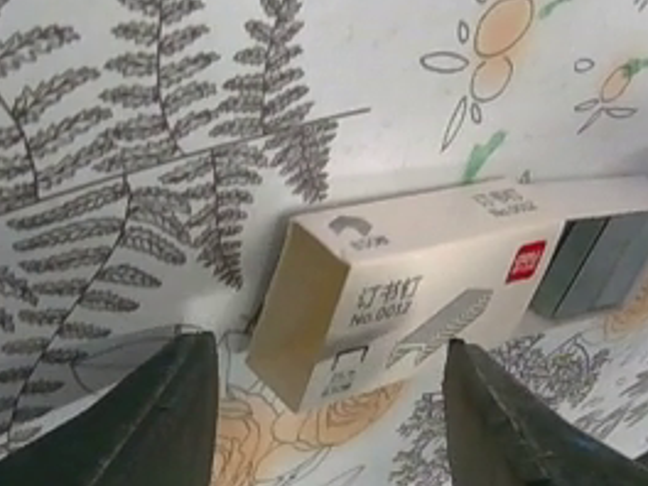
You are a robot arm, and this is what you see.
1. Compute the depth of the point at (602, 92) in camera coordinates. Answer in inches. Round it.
Around 7 inches
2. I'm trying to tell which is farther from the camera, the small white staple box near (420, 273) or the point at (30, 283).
The small white staple box near (420, 273)
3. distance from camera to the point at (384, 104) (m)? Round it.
Around 0.15 metres
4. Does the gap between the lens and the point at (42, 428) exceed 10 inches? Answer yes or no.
No
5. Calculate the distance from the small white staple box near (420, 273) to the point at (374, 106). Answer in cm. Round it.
Around 3 centimetres
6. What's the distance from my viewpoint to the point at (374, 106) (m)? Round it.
Around 0.15 metres
